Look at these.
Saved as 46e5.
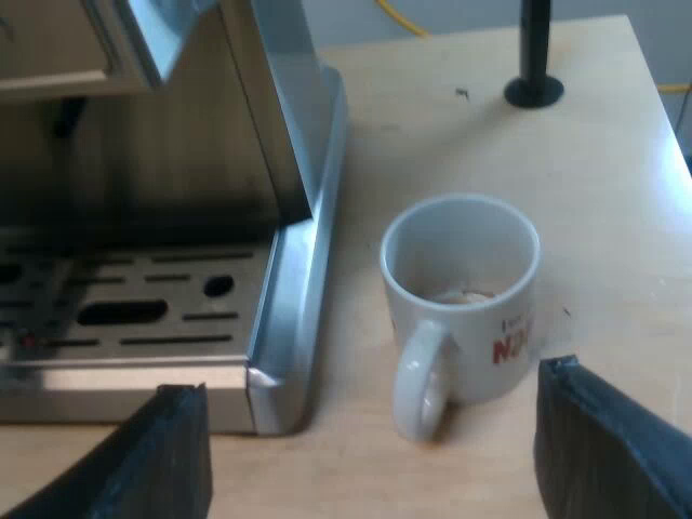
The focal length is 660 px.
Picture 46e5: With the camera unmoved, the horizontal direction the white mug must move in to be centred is left.
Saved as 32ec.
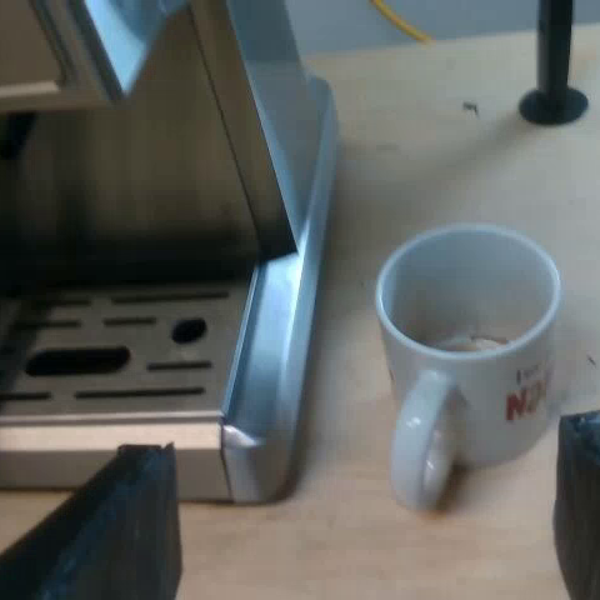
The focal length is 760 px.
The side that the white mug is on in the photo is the right.
